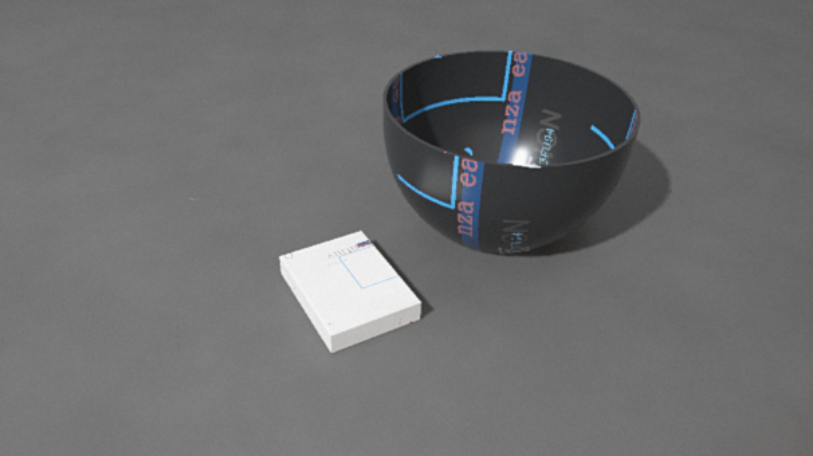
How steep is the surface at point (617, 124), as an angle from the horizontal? 86 degrees
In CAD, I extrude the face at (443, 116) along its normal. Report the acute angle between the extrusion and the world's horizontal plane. 17 degrees
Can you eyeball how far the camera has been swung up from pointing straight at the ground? 53 degrees
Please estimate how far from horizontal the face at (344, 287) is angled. 0 degrees
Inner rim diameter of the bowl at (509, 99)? 114 millimeters
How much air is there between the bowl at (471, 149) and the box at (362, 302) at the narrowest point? 26 millimeters
